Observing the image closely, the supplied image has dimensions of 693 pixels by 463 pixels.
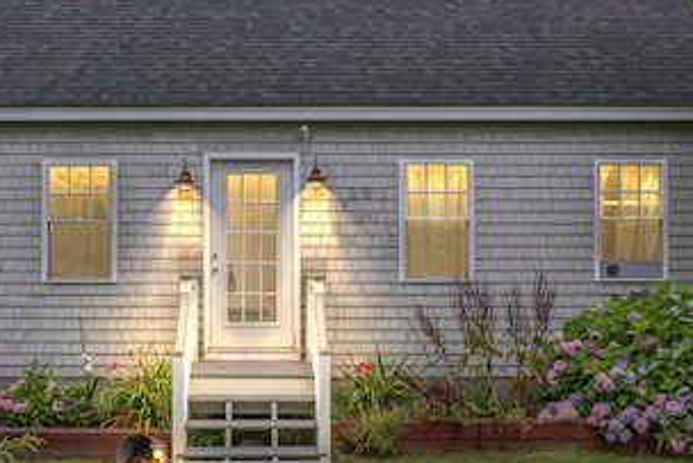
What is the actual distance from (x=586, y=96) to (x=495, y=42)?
1394mm

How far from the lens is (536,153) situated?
9996 millimetres

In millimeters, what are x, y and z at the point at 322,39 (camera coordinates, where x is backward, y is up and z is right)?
(-10664, 2144, -282)

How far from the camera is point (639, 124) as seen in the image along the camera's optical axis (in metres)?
10.1

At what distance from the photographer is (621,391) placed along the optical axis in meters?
8.64

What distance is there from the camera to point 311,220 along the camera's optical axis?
9.67 meters

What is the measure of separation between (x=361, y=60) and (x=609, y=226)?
10.2ft

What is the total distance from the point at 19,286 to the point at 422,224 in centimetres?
420

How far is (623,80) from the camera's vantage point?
10.2m

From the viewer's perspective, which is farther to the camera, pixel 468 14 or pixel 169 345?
pixel 468 14

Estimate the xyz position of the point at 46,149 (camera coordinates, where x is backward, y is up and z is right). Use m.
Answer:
(-9.48, 0.85, -3.08)

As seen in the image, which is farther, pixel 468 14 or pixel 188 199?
pixel 468 14

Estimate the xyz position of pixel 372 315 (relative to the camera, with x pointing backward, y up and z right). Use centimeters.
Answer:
(-976, -87, 26)

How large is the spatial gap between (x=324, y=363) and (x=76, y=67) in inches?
175

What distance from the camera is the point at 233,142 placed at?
963 cm

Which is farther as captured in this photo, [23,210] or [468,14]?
[468,14]

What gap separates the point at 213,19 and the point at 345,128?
249cm

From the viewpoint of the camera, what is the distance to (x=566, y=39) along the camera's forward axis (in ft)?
35.9

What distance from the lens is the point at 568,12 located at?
456 inches

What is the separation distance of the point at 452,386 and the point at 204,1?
5688 millimetres

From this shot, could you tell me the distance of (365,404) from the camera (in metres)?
8.76
